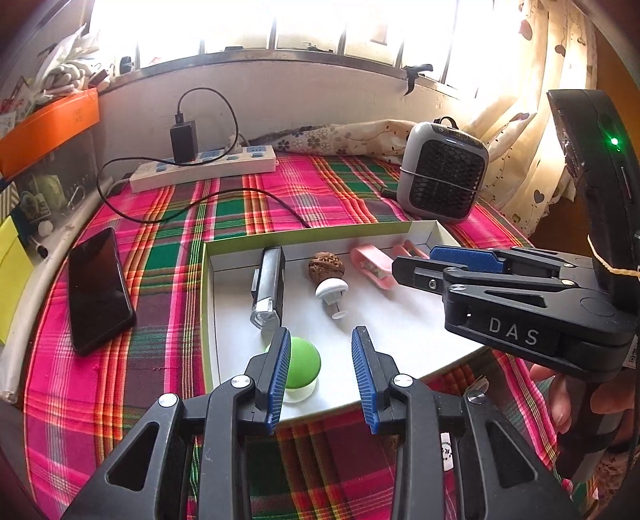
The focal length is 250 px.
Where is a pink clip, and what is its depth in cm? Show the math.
Position in the image: (372, 265)
Endpoints: (354, 247), (397, 283)
Span in pixels = √((397 − 354)² + (283 − 247)²) = 56 px
True span ≈ 5.1 cm
Distance from the camera = focal length × true span ÷ span in pixels = 250 × 5.1 ÷ 56 = 22.8 cm
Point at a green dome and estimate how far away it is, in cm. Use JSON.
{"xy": [304, 364], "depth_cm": 13.0}
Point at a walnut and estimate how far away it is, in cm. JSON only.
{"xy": [326, 267], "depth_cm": 20.0}
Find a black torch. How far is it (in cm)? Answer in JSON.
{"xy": [269, 289], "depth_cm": 17.1}
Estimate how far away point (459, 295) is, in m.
0.08
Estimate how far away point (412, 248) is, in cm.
24.1
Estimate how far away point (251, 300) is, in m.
0.19
